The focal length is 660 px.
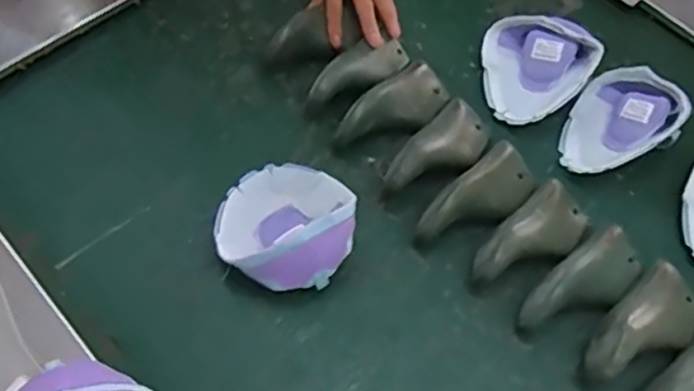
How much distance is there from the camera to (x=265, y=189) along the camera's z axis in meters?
0.71

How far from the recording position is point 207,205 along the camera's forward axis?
0.69 m

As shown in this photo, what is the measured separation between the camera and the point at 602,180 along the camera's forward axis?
0.75 meters

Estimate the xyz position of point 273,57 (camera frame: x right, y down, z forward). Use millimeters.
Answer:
(-88, -165, 785)

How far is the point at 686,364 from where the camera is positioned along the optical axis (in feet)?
2.05

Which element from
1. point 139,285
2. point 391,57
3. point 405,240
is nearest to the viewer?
point 139,285

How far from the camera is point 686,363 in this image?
0.62 metres

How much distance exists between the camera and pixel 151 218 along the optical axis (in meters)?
0.69

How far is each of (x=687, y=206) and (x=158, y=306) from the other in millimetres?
576

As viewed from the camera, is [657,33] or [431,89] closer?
[431,89]

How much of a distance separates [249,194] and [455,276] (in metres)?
0.24

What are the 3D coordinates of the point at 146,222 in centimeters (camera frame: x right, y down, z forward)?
(-21.0, 2.8, 68.6)

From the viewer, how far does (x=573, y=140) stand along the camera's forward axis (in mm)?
789

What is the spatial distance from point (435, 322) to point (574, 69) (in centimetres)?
34.4

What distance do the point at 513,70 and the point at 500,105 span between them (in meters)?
0.05

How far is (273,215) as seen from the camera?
693 mm

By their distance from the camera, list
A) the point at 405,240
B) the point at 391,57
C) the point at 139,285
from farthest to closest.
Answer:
the point at 391,57 → the point at 405,240 → the point at 139,285

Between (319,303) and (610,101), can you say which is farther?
(610,101)

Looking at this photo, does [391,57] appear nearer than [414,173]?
No

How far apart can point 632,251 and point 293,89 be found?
1.406 ft

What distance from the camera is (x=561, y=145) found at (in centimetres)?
78.0

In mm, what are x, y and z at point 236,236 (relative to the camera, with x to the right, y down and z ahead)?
(-113, 42, 676)

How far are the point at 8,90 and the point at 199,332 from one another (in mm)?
367
